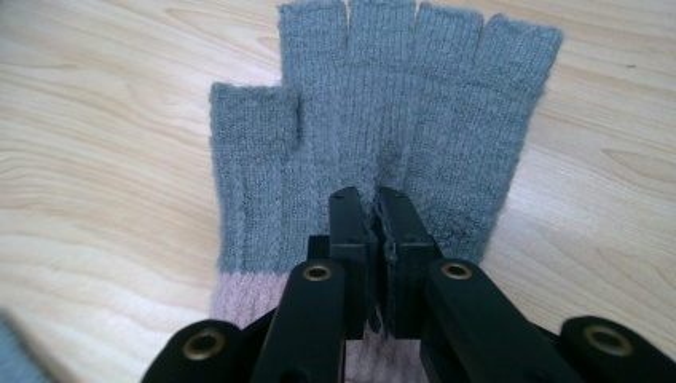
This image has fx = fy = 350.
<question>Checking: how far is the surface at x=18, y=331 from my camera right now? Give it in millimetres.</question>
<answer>Depth: 194 millimetres.</answer>
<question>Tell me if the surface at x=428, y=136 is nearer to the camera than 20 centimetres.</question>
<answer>yes</answer>
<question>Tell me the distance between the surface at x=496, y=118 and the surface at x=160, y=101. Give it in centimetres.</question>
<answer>Just about 21.1 centimetres.</answer>
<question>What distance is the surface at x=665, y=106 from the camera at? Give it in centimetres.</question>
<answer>19.0 centimetres from the camera.</answer>
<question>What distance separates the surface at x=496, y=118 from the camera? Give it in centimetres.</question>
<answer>It's 9.6 centimetres away.</answer>
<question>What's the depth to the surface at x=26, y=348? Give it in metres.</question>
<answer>It's 0.189 metres away.</answer>
